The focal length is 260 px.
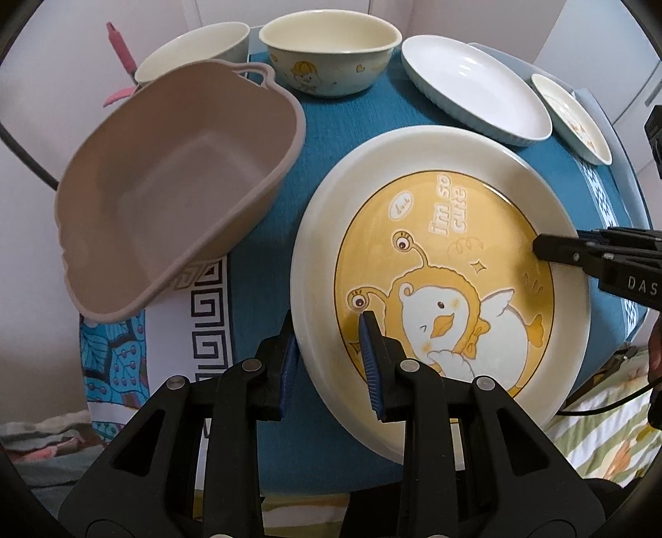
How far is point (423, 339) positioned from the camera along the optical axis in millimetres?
129

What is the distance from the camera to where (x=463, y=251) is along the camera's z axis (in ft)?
0.477

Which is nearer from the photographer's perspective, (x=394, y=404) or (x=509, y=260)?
(x=394, y=404)

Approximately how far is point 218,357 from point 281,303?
5.2 cm

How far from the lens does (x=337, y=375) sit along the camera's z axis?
0.332 ft

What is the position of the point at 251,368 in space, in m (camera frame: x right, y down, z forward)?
(-0.025, 0.035, 0.072)

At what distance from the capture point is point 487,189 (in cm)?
15.4

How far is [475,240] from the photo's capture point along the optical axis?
14.8cm

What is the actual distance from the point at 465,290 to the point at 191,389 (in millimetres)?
148

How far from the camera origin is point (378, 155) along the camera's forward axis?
0.442ft

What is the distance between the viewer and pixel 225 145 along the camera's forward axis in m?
0.175

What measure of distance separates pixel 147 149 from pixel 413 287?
0.228 metres

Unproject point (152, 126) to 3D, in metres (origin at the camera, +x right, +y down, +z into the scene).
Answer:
(-0.144, -0.108, 0.147)

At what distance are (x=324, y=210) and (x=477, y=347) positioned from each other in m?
0.120

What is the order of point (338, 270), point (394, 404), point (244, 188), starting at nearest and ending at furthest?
point (394, 404) → point (338, 270) → point (244, 188)

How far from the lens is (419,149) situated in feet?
0.468

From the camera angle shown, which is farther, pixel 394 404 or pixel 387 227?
pixel 387 227

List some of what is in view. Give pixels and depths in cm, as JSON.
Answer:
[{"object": "round glossy duck plate", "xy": [439, 265], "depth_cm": 14.2}]
